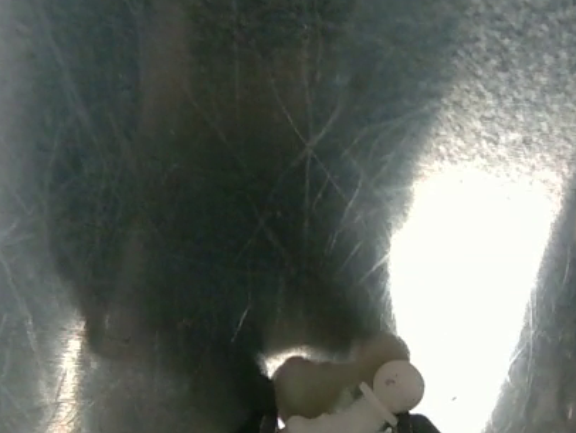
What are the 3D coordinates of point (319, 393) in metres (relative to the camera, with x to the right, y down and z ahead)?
(0.005, 0.029, 0.088)

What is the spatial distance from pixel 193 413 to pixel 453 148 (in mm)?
59

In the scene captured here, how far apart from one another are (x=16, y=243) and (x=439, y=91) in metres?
0.061

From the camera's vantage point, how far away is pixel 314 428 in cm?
8.7

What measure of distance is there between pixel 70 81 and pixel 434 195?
0.050m

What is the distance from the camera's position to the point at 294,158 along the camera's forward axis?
3.00 inches

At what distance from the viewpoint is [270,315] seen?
85mm

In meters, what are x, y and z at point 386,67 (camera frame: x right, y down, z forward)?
(0.013, -0.019, 0.073)

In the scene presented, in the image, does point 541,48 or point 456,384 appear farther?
point 456,384

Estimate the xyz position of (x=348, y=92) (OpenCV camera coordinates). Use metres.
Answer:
(0.008, -0.016, 0.073)

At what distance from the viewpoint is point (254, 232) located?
3.14 inches

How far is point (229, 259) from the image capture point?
0.081 meters

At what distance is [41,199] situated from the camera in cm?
7.6

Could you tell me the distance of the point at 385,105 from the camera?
0.074m

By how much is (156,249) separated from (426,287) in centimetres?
4.1

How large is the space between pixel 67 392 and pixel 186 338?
0.068 feet

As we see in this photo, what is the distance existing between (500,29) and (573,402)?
72 mm

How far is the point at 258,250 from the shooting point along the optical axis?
8.1 cm

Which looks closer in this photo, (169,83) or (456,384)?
(169,83)

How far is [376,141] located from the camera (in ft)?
0.250
